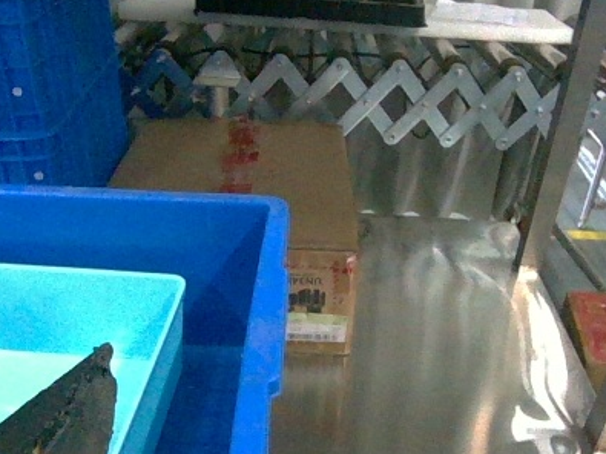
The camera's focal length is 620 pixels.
Q: How far does the TCP still need to travel forward to reach the level of the crate at pixel (247, 362)?
A: 214 mm.
Q: How far do the fingertips need to slide left or right to match up with the crate at pixel (247, 362)?
A: Left 53 mm.
